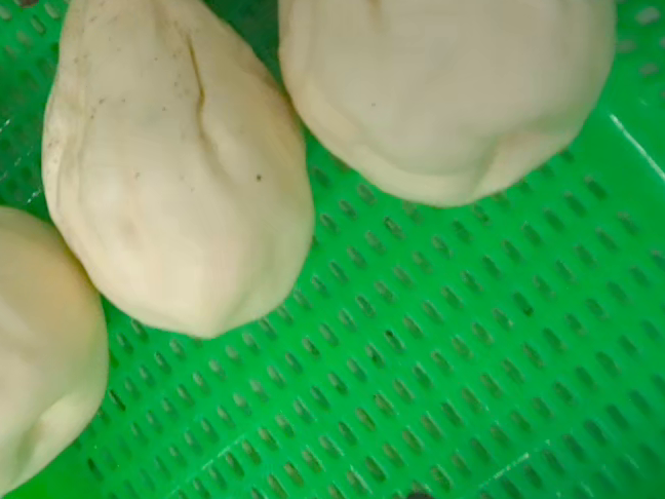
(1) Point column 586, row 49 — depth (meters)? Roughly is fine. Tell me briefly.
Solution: From the viewpoint of this photo, point column 586, row 49 is 0.15 m away.
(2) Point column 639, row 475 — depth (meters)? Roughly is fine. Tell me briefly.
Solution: From the viewpoint of this photo, point column 639, row 475 is 0.23 m away.
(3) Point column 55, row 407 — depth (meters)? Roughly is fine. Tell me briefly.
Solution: From the viewpoint of this photo, point column 55, row 407 is 0.17 m away.
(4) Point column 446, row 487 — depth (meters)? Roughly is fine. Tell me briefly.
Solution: From the viewpoint of this photo, point column 446, row 487 is 0.23 m away.
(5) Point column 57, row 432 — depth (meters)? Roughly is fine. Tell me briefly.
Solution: From the viewpoint of this photo, point column 57, row 432 is 0.17 m away.
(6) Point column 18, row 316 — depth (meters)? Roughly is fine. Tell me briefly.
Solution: From the viewpoint of this photo, point column 18, row 316 is 0.15 m away.
